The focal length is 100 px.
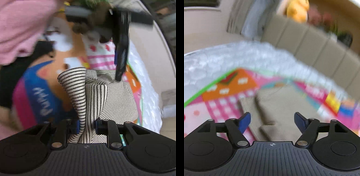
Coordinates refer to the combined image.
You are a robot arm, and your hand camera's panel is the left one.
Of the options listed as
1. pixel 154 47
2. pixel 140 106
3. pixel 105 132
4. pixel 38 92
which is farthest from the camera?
pixel 154 47

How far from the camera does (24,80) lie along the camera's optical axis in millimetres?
178

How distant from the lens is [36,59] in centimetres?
19.9

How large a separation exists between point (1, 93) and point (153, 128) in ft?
2.70

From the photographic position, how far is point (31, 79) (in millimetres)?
188

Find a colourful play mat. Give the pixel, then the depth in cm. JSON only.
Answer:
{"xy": [40, 94], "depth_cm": 19.7}

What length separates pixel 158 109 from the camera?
2.289ft

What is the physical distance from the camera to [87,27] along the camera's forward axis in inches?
6.84

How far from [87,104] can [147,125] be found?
560mm

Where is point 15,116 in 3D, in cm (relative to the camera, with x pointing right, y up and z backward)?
(-14.0, -5.3, -15.4)

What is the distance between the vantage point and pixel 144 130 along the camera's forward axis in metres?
0.07

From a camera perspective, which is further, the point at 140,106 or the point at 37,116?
the point at 140,106

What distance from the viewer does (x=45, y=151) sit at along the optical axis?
0.05 m

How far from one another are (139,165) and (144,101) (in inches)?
22.51

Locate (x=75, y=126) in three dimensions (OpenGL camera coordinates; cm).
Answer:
(-1.2, -3.7, -9.1)

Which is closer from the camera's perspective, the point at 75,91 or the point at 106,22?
the point at 75,91

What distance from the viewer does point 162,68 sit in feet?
4.04

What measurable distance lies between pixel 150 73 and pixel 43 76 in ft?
4.22
